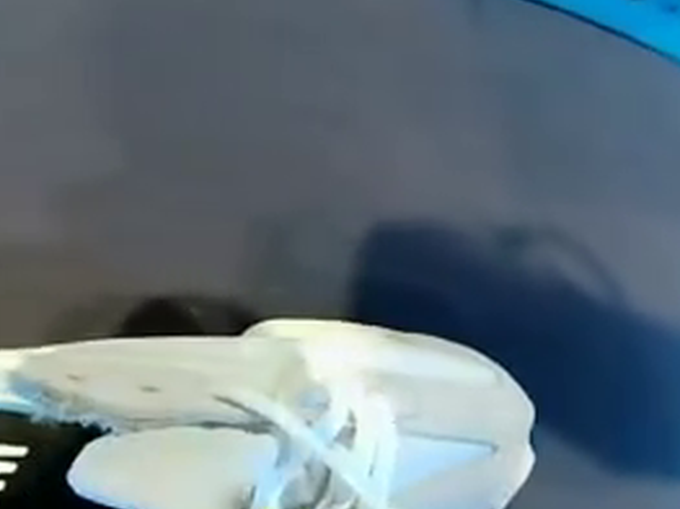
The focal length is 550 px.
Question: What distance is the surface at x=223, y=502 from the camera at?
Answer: 10.2 cm.

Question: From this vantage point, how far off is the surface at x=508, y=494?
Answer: 18.1 cm.

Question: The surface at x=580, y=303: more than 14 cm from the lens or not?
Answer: Yep.

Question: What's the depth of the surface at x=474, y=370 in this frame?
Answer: 19.4 cm.

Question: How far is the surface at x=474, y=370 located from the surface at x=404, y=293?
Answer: 6.4 cm.

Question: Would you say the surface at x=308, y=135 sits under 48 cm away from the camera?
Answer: Yep.

